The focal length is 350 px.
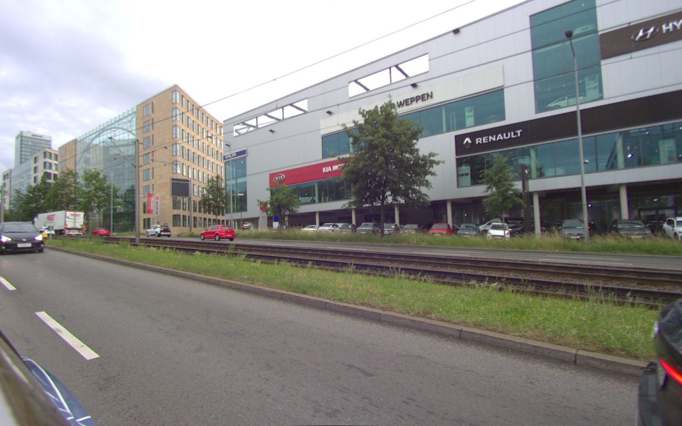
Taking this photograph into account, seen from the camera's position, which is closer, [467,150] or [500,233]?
[500,233]

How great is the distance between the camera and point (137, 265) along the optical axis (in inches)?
441

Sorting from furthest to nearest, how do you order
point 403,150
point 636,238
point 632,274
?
point 403,150 > point 636,238 > point 632,274

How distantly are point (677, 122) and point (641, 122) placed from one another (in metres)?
1.98

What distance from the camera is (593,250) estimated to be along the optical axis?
19.4m

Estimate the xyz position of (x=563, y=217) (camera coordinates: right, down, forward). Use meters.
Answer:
(24.16, 0.56, 37.61)

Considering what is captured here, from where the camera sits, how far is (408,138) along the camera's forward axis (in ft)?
93.3

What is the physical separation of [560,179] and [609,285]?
2515 centimetres

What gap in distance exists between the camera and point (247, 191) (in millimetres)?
56216

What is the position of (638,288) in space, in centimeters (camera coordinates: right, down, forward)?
(671, 165, 785)

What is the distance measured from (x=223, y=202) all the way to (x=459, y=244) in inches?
1176

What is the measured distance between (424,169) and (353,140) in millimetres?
6332

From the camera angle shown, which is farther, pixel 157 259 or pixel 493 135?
pixel 493 135

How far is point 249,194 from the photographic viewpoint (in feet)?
183

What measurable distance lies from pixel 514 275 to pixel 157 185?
250 feet

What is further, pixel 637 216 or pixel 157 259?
pixel 637 216

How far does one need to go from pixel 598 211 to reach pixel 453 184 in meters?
14.8

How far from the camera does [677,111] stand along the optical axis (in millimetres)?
25124

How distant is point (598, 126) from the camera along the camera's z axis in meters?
28.0

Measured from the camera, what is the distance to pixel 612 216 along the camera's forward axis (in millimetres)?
34765

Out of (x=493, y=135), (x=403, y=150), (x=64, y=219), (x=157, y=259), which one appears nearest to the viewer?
(x=157, y=259)

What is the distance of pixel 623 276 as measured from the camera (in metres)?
8.72

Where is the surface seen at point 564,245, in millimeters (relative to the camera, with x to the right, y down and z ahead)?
(13342, 1918, 20669)
